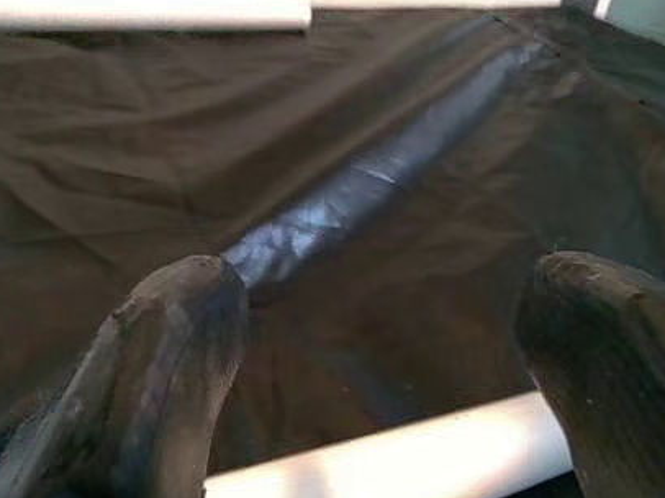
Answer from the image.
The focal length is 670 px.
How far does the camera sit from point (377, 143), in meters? 0.45 m
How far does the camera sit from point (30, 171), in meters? 0.36 m
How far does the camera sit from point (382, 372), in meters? 0.26 m
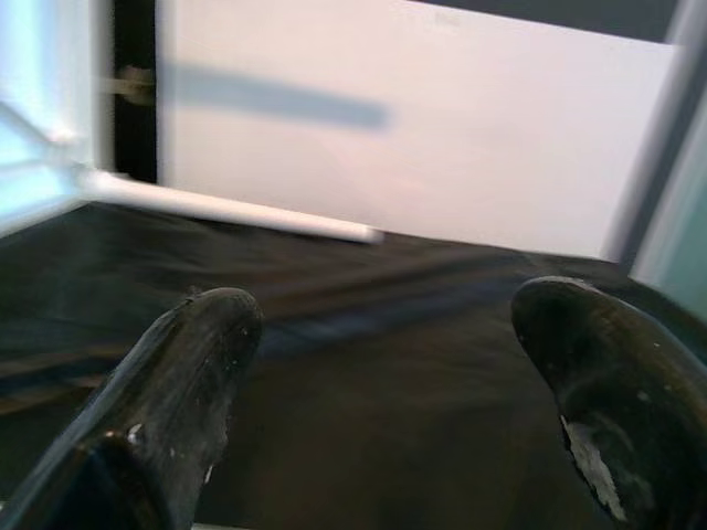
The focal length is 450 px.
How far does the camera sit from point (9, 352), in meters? 0.28 m
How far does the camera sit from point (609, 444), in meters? 0.07 m
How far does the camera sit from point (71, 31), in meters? 0.51 m
